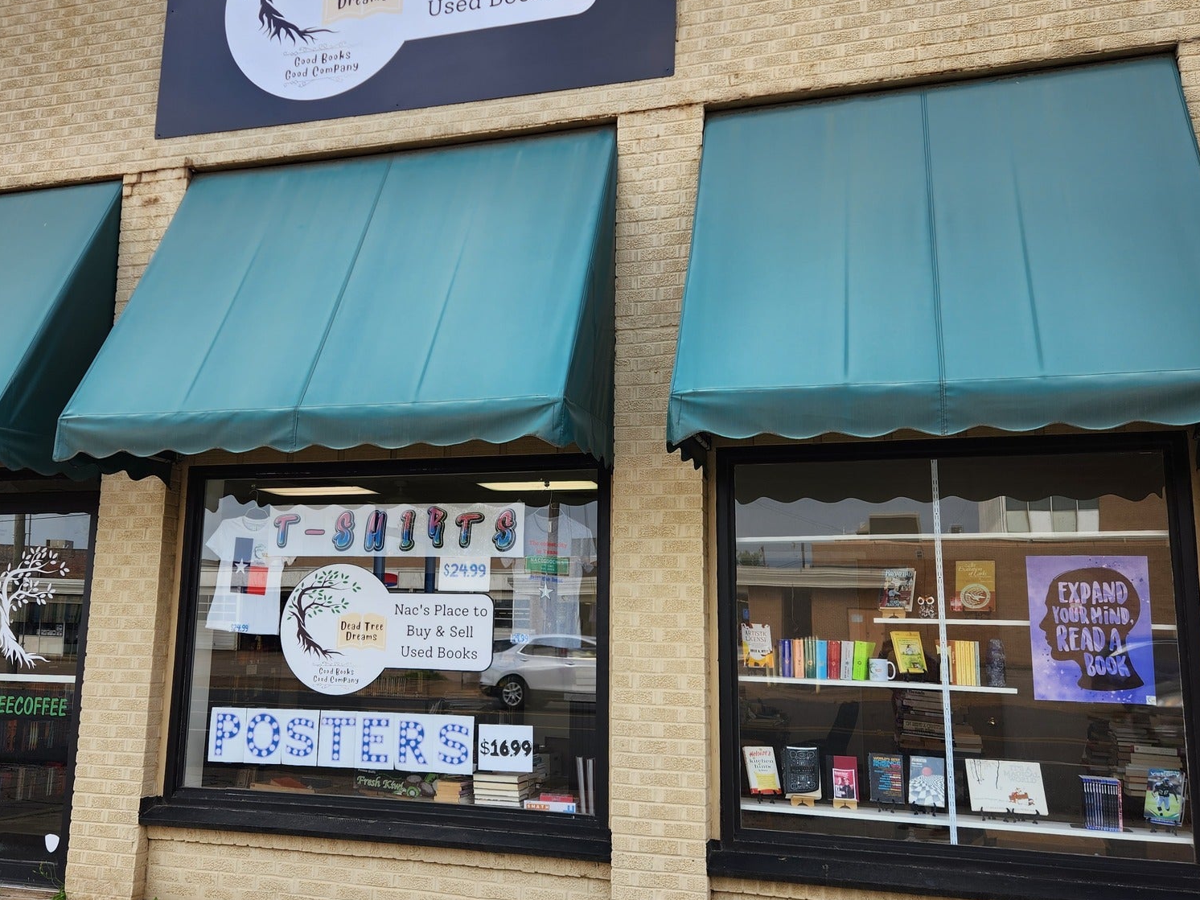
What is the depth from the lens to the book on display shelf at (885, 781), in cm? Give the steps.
Opposite edges: (885, 753), (885, 804)
Actual size parallel to the image plane ≈ 25.9 cm
Size in pixels = 804 - 753 = 51 px
Focal length ≈ 1040 px
Distance = focal length · actual size / size in pixels = 1040 · 25.9 / 51 = 528.2 cm
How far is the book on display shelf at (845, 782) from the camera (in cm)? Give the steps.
Opposite edges: (845, 755), (846, 808)
Actual size parallel to the image plane ≈ 27.2 cm
Size in pixels = √((846 - 845)² + (808 - 755)²) = 53 px
Distance = focal length · actual size / size in pixels = 1040 · 27.2 / 53 = 533.7 cm
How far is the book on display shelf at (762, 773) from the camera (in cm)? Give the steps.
Opposite edges: (756, 745), (765, 795)
Actual size parallel to the image plane ≈ 26.5 cm
Size in pixels = √((765 - 756)² + (795 - 745)²) = 51 px
Distance = focal length · actual size / size in pixels = 1040 · 26.5 / 51 = 540.4 cm
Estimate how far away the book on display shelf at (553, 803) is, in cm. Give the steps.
Opposite edges: (523, 802), (578, 806)
Actual size parallel to the image plane ≈ 30.0 cm
Size in pixels = √((578 - 523)² + (806 - 802)²) = 55 px
Distance = focal length · actual size / size in pixels = 1040 · 30.0 / 55 = 567.3 cm
